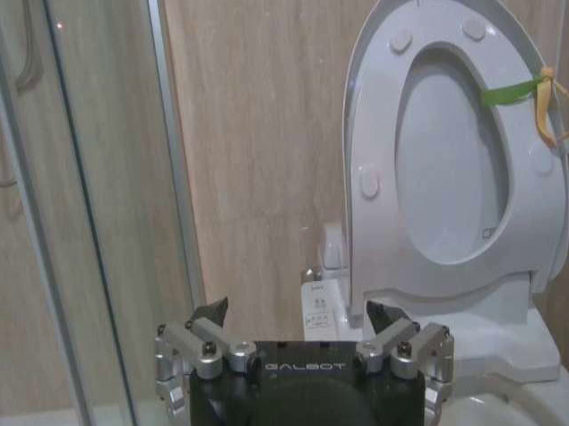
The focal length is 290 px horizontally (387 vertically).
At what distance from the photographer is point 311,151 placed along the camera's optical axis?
855 mm

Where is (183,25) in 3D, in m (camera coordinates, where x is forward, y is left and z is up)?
(0.816, 0.285, 0.395)

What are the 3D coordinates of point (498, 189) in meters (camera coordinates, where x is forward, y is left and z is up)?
(0.546, -0.411, 0.034)

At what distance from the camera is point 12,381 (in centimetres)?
100.6

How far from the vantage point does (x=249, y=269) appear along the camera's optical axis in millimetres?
922

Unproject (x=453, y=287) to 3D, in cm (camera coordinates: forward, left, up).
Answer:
(51.3, -30.5, -10.2)

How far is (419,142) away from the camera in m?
0.578

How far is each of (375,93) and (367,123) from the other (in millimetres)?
48

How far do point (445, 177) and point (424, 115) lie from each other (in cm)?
10.4

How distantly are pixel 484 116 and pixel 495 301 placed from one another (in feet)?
0.861

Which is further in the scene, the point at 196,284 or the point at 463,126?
the point at 196,284

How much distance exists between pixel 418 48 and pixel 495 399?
50.1cm

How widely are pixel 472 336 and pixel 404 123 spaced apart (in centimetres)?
32.5

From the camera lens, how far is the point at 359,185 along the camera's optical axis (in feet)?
1.702

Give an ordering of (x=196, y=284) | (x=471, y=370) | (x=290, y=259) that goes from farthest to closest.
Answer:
(x=290, y=259)
(x=196, y=284)
(x=471, y=370)

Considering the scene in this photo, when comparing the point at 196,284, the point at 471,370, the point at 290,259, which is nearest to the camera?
the point at 471,370

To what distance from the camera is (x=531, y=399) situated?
46.8 cm

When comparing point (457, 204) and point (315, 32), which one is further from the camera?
point (315, 32)

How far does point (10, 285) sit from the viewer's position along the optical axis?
3.170 feet

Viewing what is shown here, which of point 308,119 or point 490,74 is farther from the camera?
point 308,119

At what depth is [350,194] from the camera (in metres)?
0.518

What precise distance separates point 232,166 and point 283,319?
1.337 ft

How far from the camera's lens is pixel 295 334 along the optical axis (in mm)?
961
